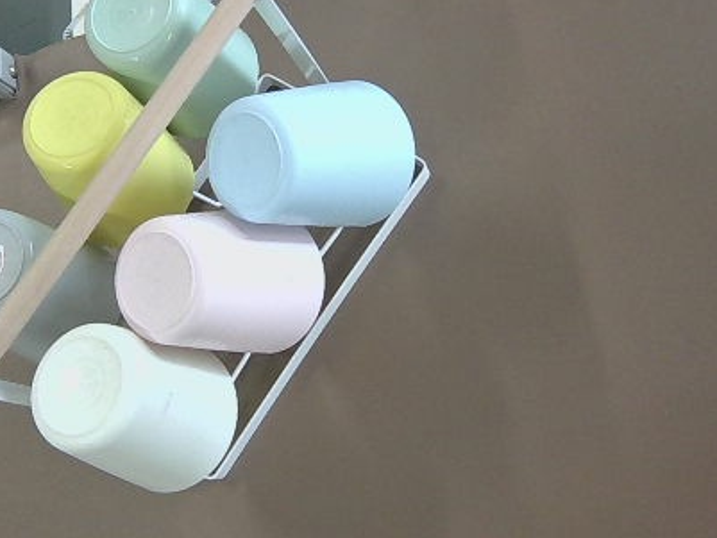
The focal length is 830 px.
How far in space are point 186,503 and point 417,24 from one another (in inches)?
13.03

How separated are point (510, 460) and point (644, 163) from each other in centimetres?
18.1

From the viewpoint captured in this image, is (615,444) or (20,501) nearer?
(615,444)

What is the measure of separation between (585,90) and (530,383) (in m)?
0.175

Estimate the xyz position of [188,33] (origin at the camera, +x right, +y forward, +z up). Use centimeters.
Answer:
(-8.3, 39.5, 11.5)

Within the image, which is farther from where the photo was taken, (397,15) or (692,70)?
(397,15)

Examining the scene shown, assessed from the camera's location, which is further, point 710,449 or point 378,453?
point 378,453

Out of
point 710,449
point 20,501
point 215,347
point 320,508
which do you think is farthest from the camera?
point 20,501

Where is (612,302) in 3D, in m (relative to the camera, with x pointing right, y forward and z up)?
(0.136, 0.466, -0.018)

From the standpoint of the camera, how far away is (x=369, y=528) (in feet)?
1.533

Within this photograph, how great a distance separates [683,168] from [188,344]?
0.950 feet

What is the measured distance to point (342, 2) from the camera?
1.812 feet

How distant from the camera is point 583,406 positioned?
0.457 m

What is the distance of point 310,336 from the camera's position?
0.495m

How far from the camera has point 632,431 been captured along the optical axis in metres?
0.449

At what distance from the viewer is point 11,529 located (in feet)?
1.691

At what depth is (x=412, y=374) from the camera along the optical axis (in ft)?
1.582

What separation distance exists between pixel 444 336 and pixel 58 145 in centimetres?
23.7

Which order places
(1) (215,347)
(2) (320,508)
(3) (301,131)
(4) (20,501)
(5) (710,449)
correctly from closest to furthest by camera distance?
1. (3) (301,131)
2. (1) (215,347)
3. (5) (710,449)
4. (2) (320,508)
5. (4) (20,501)

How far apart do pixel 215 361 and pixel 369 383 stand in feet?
0.361

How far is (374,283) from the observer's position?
0.500m

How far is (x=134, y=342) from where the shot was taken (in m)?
0.359

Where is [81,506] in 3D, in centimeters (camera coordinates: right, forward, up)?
(-17.1, 50.8, -14.7)
